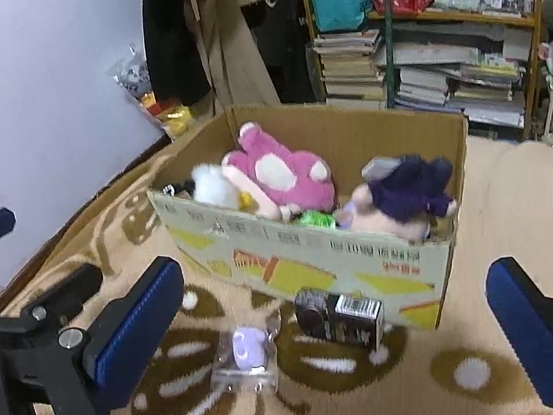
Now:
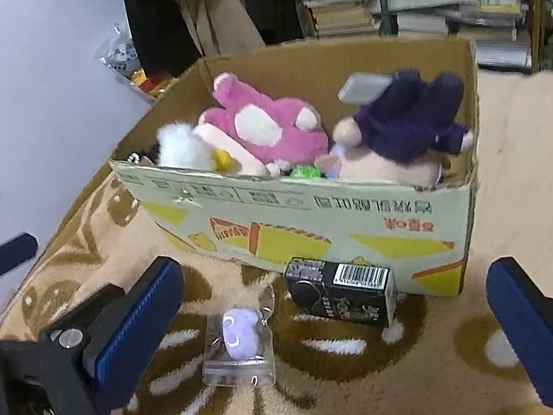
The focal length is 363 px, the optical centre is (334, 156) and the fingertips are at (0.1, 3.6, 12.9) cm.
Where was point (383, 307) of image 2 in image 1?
[373, 333]
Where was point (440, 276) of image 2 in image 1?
[421, 311]
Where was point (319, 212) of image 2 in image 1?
[331, 253]
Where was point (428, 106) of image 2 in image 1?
[425, 181]
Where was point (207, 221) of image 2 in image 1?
[231, 251]
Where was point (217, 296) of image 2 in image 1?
[228, 314]
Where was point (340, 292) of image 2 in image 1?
[339, 319]
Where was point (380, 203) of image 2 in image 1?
[381, 250]
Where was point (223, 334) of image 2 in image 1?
[232, 348]
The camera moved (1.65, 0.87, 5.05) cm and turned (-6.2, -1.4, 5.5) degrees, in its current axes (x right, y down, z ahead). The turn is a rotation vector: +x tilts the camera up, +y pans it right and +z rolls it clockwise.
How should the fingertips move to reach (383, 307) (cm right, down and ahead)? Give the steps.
In image 1: (373, 333)
Lens distortion: too large to triangulate
Estimated depth ≈ 19.8 cm
Right of the camera ≈ 2.9 cm
Down from the camera ≈ 8.8 cm
From the fingertips = (right, down, depth) − fingertips = (2.9, 8.8, 19.8) − (0.1, 3.6, 12.9) = (2.8, 5.2, 6.9) cm
Would the fingertips close on that exact spot? no
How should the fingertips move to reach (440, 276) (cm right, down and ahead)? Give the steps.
In image 1: (421, 311)
Lens distortion: too large to triangulate
Estimated depth ≈ 19.8 cm
Right of the camera ≈ 6.2 cm
Down from the camera ≈ 7.0 cm
From the fingertips = (right, down, depth) − fingertips = (6.2, 7.0, 19.8) − (0.1, 3.6, 12.9) = (6.1, 3.4, 6.9) cm
Would the fingertips close on that exact spot? no
